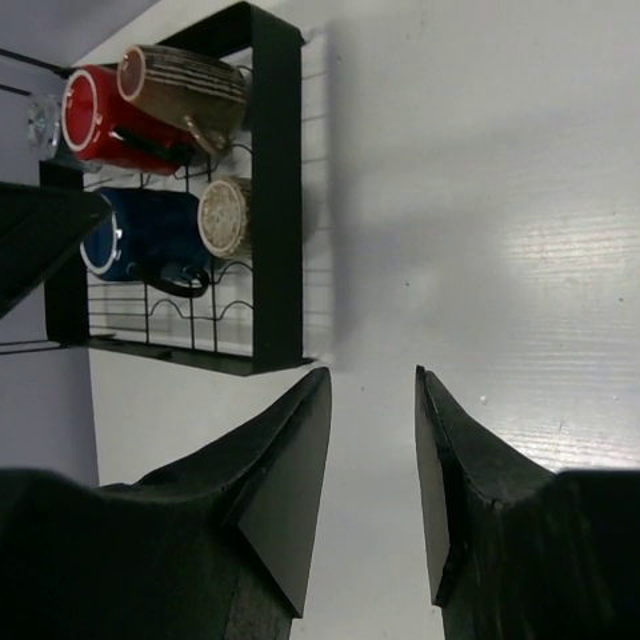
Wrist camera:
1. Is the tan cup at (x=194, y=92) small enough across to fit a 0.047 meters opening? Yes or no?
No.
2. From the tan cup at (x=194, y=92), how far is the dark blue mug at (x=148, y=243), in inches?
5.1 inches.
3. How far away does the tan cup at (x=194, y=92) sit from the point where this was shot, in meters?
0.418 meters.
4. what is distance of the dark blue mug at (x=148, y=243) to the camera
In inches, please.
17.5 inches.
